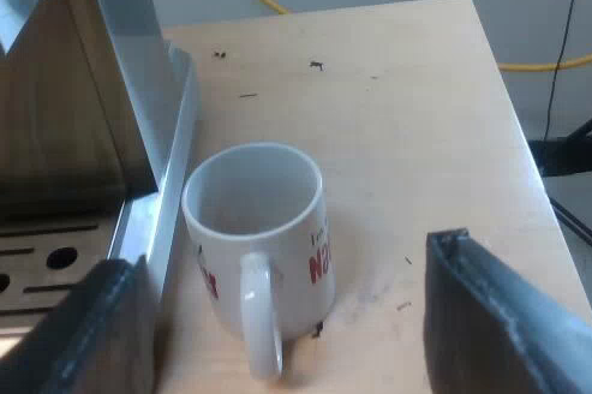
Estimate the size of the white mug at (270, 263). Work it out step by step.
Real size: about 12.0 cm
Endpoints: (239, 145), (291, 338)
Size in pixels = sqrt((291 - 239)^2 + (338 - 145)^2) = 200 px
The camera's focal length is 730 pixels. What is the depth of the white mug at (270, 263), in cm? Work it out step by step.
Distance from the camera = focal length * real size / size in pixels = 730 * 12.0 / 200 = 43.8 cm
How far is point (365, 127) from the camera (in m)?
0.60
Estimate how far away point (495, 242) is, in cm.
48.8
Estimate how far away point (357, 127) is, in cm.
60.1
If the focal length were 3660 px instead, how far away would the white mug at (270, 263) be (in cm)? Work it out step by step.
Distance from the camera = focal length * real size / size in pixels = 3660 * 12.0 / 200 = 219.6 cm
